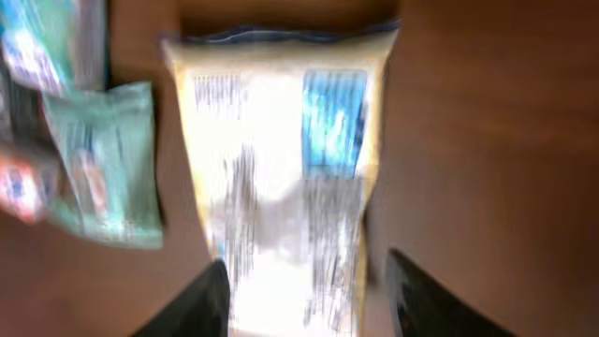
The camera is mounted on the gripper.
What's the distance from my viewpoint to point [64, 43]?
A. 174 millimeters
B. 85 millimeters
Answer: A. 174 millimeters
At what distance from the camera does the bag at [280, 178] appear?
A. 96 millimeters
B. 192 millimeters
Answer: B. 192 millimeters
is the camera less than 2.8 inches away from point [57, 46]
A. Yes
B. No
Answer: B. No
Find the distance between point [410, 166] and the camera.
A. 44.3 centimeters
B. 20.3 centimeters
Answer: B. 20.3 centimeters
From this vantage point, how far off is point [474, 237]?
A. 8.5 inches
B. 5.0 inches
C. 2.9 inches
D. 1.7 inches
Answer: A. 8.5 inches
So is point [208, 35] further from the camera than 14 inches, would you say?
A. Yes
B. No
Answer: B. No
